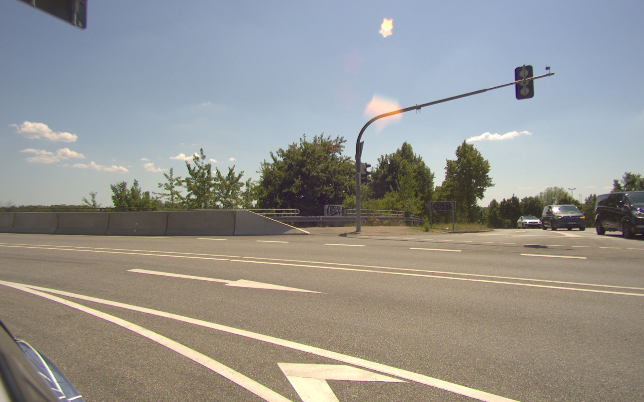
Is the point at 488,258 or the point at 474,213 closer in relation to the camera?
the point at 488,258

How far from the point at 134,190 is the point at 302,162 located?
38.8ft

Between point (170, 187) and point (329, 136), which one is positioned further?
point (329, 136)

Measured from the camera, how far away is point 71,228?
1793cm

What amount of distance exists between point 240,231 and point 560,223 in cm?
2236

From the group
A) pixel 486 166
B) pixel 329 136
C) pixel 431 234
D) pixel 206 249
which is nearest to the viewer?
pixel 206 249

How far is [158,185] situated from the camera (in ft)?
70.1

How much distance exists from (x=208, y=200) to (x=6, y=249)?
427 inches

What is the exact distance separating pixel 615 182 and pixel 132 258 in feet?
224

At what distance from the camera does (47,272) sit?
300 inches

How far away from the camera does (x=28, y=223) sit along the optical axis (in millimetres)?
18847

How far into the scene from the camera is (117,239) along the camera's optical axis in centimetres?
1528

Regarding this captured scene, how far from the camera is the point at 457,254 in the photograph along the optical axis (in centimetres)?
939

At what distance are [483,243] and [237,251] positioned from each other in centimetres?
850

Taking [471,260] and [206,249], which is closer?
[471,260]

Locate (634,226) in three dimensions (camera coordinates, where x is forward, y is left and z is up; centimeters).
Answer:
(1377, -1250, -97)

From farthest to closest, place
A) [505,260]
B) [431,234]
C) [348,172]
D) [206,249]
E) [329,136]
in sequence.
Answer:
[329,136] > [348,172] > [431,234] > [206,249] > [505,260]

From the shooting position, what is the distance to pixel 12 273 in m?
7.48

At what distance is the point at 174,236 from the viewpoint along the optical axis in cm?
1603

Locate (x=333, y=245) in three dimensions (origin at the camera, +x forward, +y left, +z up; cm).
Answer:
(1185, -42, -149)

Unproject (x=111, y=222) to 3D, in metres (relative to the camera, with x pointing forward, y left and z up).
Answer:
(17.22, 10.77, -1.09)

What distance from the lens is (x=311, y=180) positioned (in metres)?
22.0

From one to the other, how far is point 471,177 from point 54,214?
1286 inches
